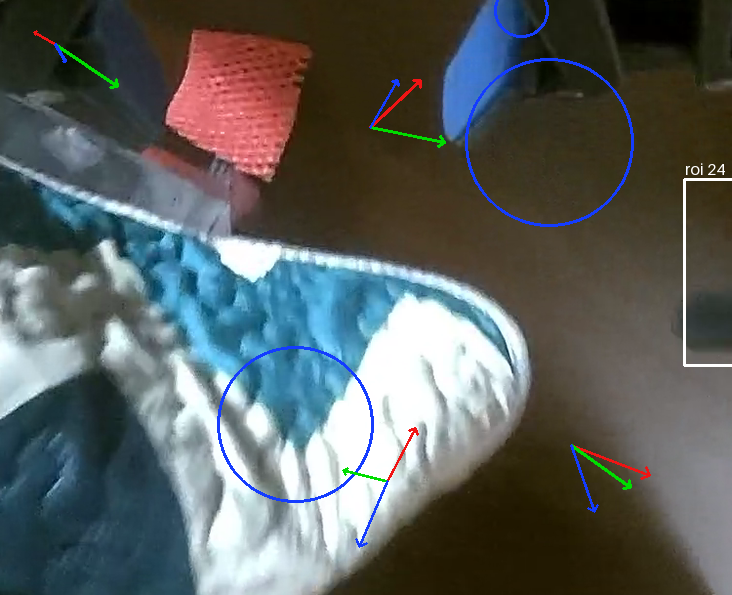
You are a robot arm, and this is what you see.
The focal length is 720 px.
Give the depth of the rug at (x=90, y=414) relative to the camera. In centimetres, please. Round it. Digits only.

21

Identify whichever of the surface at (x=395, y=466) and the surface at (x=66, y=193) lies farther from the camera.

surface at (x=66, y=193)

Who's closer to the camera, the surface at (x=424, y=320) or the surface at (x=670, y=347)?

surface at (x=424, y=320)

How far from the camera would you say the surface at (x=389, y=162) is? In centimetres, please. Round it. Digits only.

56

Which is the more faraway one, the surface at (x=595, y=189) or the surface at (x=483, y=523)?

surface at (x=483, y=523)

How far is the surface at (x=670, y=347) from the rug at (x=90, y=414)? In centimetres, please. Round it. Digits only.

64

